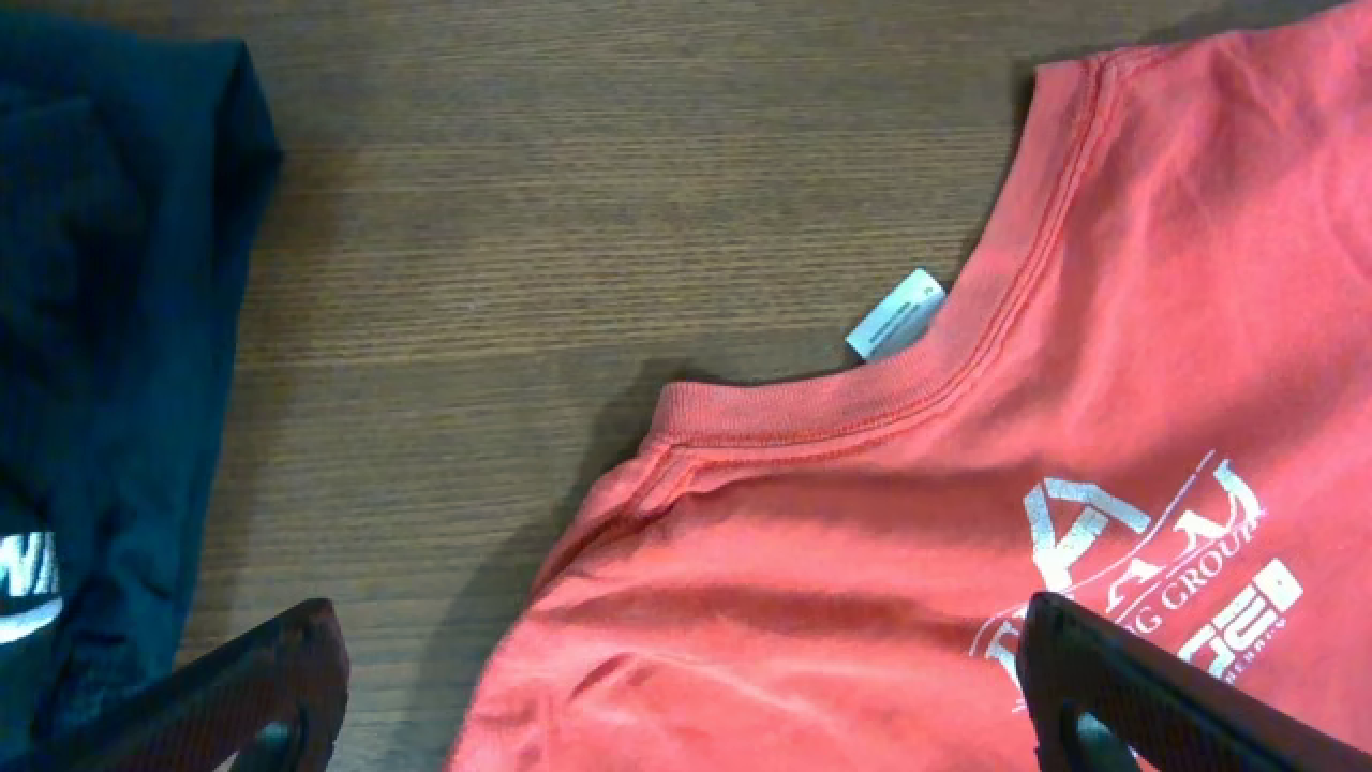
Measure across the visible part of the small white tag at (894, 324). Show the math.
Actual size ≈ 3.3 cm
Opposite edges: (863, 356), (936, 283)
Size in the image = √((936 - 863)² + (356 - 283)²) = 103 px
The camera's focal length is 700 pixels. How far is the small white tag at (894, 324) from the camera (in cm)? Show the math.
Distance from the camera = focal length · actual size / size in the image = 700 · 3.3 / 103 = 22.4 cm
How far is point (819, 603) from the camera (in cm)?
20.6
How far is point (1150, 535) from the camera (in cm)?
21.7
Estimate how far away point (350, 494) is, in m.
0.203
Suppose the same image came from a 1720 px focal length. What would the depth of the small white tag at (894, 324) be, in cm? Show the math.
Distance from the camera = focal length · actual size / size in the image = 1720 · 3.3 / 103 = 55.1 cm
